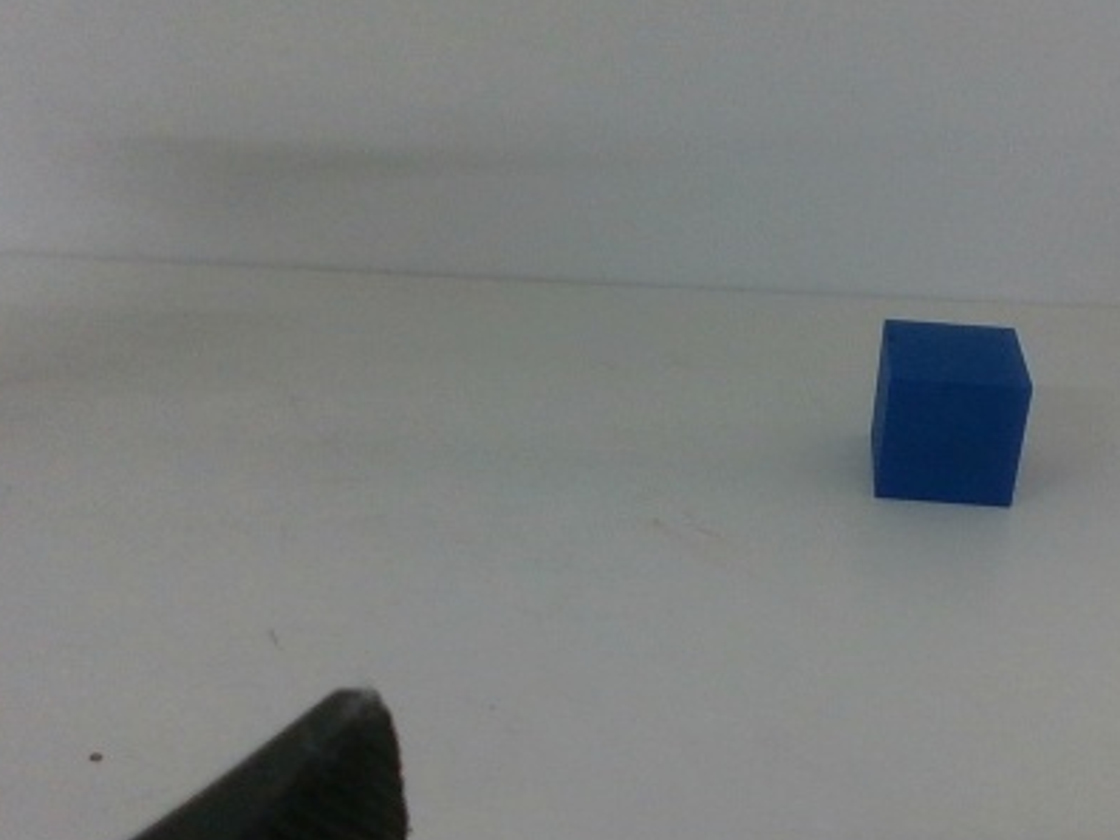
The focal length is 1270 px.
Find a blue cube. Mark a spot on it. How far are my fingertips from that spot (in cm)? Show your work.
Where the fingertips would meet: pixel (787, 787), depth ≈ 11.9 cm
Blue cube: pixel (948, 417), depth ≈ 45.1 cm
Ahead = object depth - fingertip depth = 45.1 - 11.9 = 33.2 cm
Right of the fingertips ≈ 7.8 cm
Down from the fingertips ≈ -4.1 cm
Total distance = √(ahead² + right² + down²) = √(33.2² + 7.8² + (-4.1)²) = 34.3 cm
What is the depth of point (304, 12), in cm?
59.5
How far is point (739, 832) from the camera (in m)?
0.32
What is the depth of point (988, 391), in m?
0.44
